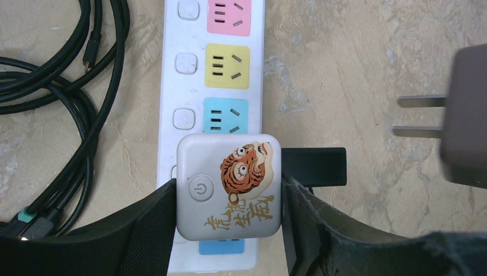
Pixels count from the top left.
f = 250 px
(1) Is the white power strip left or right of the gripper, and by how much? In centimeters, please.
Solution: 1.7 to the left
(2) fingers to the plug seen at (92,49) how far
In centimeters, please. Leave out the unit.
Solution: 15.4
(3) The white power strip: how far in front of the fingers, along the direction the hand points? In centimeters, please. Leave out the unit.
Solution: 10.8
